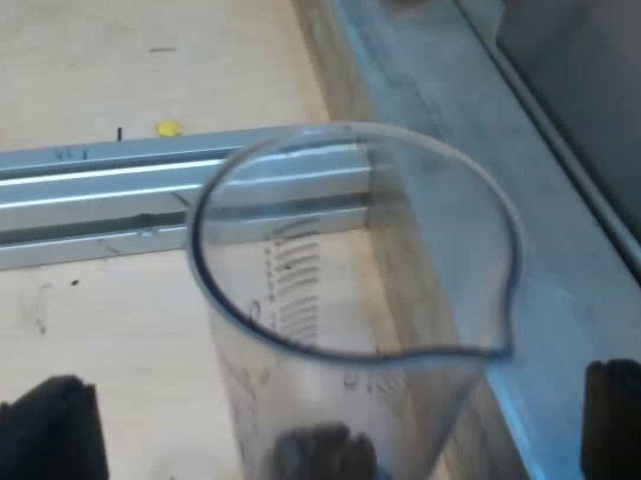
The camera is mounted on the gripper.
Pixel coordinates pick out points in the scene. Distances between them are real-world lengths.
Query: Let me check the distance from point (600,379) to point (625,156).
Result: I'd say 0.113 m.
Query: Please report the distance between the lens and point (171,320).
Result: It's 0.239 m away.
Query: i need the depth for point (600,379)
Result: It's roughly 0.112 m from the lens.
